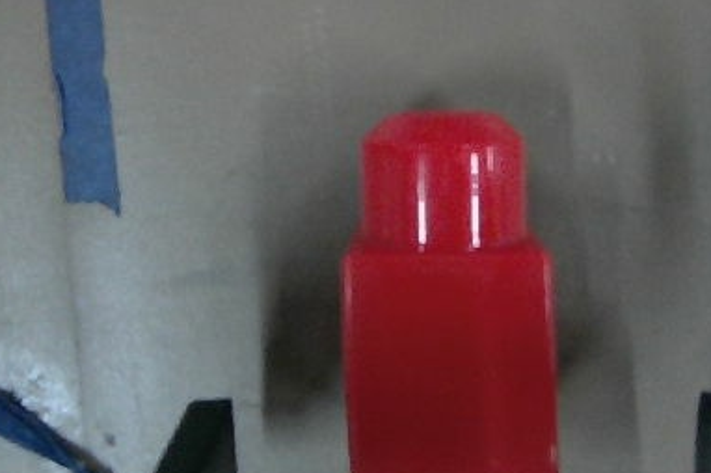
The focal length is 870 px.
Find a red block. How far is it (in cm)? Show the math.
Position in the image: (451, 328)
Edges: (345, 309), (551, 304)
Size in pixels = sqrt((551 - 345)**2 + (309 - 304)**2) = 206 px
True size ~ 3.0 cm
Distance from the camera = focal length * true size / size in pixels = 870 * 3.0 / 206 = 12.7 cm
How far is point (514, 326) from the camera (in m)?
0.127
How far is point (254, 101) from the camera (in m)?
0.158
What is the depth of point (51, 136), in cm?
15.9
